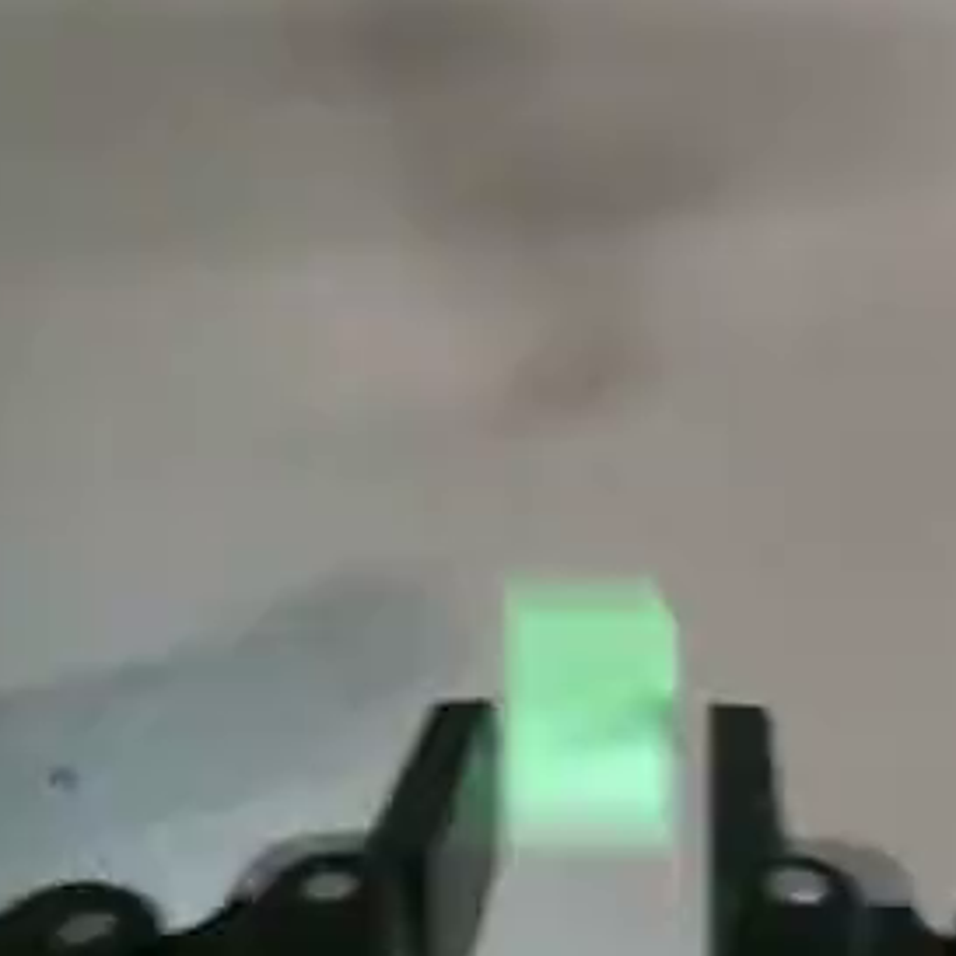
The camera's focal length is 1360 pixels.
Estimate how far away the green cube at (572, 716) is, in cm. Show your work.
True size ≈ 2.0 cm
Edge pixels: (502, 716), (681, 716)
Size in pixels = 681 - 502 = 179 px
Distance from the camera = focal length * true size / size in pixels = 1360 * 2.0 / 179 = 15.2 cm
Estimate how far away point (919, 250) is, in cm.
19.9
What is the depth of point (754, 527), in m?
0.21
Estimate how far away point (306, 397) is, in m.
0.18
